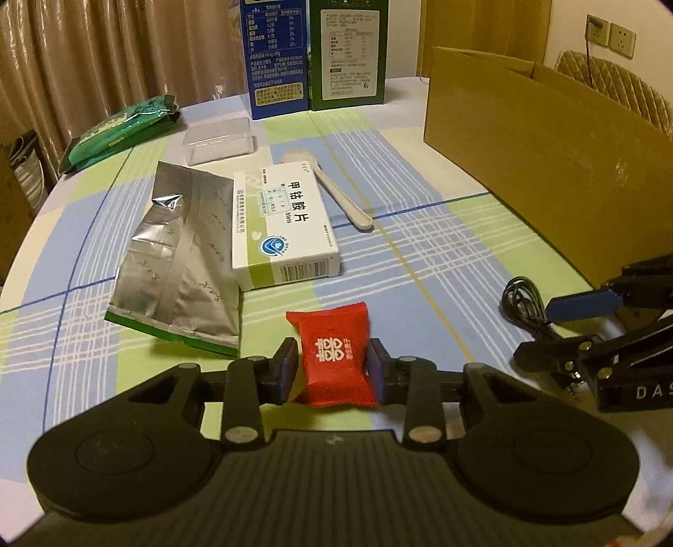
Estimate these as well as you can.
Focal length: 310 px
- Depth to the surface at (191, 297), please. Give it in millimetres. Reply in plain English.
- 171 millimeters.
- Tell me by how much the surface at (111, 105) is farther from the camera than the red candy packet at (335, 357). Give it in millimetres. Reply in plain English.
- The surface at (111, 105) sits 811 millimeters further back.
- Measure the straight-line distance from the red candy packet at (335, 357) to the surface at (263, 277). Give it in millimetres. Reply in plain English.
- roughly 84 millimeters
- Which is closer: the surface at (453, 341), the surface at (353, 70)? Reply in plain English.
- The surface at (453, 341) is closer.
